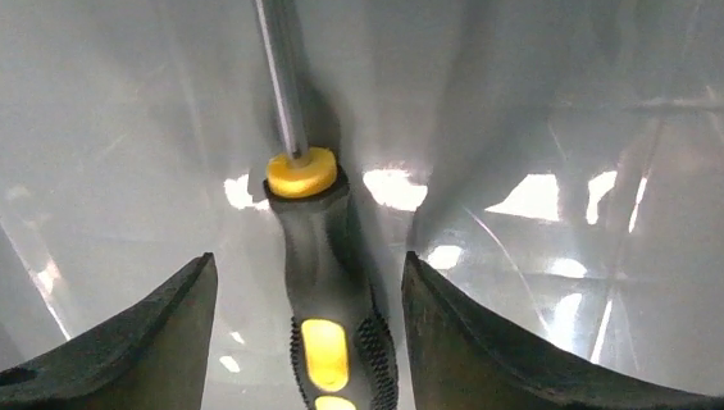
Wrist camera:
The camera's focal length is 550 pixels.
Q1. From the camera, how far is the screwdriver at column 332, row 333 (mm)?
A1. Approximately 146mm.

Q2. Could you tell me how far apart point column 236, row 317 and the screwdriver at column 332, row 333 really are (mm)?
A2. Approximately 58mm.

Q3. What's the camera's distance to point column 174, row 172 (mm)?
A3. Approximately 154mm.

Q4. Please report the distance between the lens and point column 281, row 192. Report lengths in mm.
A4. Approximately 130mm.

